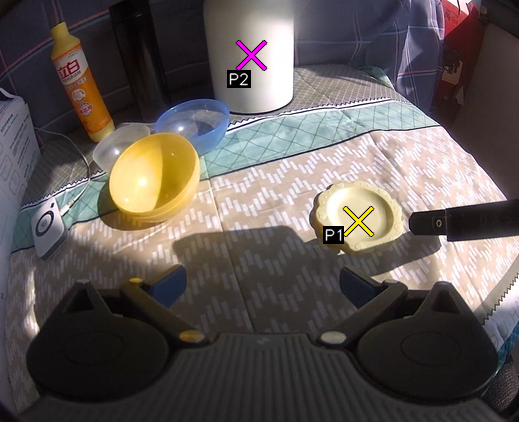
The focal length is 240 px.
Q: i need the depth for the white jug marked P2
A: 303 millimeters
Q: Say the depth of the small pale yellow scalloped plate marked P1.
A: 241 millimeters
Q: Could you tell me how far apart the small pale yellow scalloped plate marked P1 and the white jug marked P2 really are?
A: 272 millimeters
